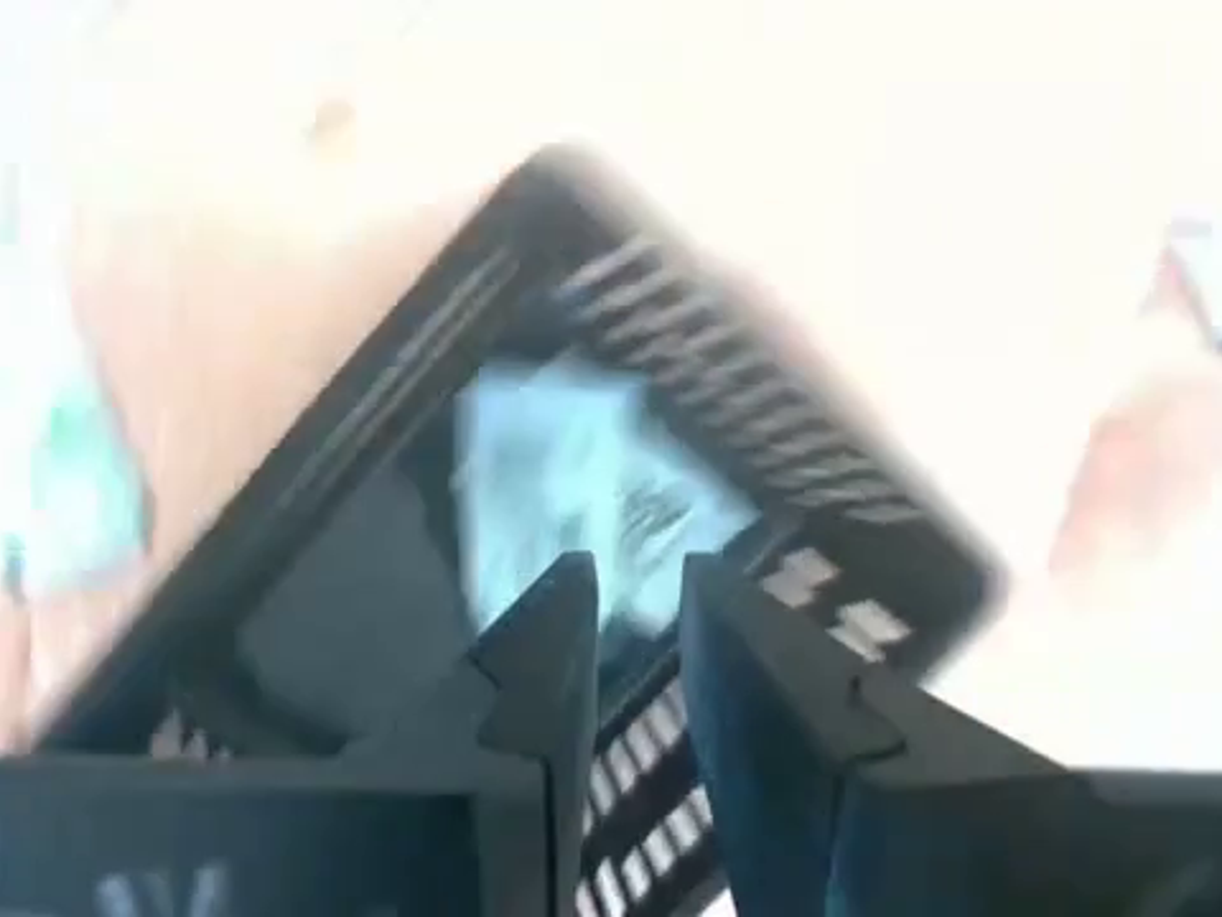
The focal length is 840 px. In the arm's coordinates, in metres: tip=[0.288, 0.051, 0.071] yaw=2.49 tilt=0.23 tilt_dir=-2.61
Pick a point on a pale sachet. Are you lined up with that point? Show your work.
Pale sachet: pixel (558, 497)
Spot straight below the gripper: (571, 487)
Offset right in the image: about -0.003 m
Offset up in the image: about -0.002 m
Image right, in the arm's axes = (cos(yaw), sin(yaw)) = (cos(2.49), sin(2.49)) = (-0.795, 0.606)
Image up, in the arm's axes = (-sin(yaw), cos(yaw)) = (-0.606, -0.795)
Move = offset right * image right + offset up * image up = -0.003 * (-0.795, 0.606) + (-0.002) * (-0.606, -0.795) = (0.004, 0.000) m
New position = tip + move = (0.288, 0.051) + (0.004, 0.000) = (0.292, 0.051) m
Length of the move = sqrt(0.004^2 + 0.000^2) = 0.004 m
Lined up (within 0.02 m)? 0.004 < 0.02, so yes
